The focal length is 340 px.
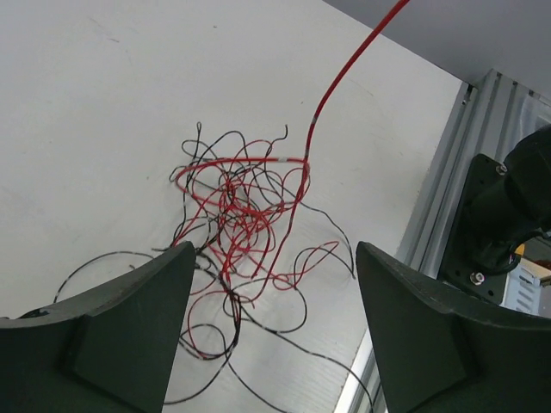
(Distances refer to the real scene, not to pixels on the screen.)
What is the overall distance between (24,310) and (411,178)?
414 mm

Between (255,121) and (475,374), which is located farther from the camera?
(255,121)

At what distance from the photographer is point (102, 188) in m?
0.328

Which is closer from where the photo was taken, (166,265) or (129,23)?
(166,265)

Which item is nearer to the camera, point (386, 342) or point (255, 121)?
point (386, 342)

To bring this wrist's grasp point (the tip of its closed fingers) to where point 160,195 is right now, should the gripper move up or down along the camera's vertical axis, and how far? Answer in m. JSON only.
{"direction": "up", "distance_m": 0.036}

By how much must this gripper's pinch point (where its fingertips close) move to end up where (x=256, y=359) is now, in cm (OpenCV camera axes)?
(-0.3, 10.5, 13.7)

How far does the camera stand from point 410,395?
3.56 inches

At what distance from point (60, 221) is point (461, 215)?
16.61 inches

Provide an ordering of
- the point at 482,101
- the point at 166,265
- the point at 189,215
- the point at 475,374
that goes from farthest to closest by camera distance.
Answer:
the point at 482,101
the point at 189,215
the point at 166,265
the point at 475,374

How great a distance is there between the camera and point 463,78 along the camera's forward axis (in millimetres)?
584

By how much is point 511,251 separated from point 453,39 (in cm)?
39.1

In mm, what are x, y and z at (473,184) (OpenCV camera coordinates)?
(266, -38, 417)

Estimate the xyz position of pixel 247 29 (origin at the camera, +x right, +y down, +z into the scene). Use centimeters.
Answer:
(-2.1, -26.4, 47.9)

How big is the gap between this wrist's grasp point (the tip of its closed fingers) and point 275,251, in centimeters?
18.3

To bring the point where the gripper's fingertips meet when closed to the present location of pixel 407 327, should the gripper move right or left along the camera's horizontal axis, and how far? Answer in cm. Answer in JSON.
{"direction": "right", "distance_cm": 4.2}

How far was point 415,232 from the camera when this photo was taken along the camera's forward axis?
37.6 centimetres

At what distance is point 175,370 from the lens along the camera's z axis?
0.892 feet

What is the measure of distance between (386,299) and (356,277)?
0.766 ft

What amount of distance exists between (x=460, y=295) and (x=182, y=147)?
1.062ft

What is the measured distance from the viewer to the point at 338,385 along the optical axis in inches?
11.44

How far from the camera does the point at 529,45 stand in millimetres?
506

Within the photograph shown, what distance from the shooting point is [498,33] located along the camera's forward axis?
51.6cm

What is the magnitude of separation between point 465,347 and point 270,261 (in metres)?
0.265

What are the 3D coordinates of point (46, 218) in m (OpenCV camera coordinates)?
(-0.193, 0.003, 0.306)

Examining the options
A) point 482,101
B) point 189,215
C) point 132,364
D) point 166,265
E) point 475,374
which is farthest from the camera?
point 482,101

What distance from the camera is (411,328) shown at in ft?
0.293
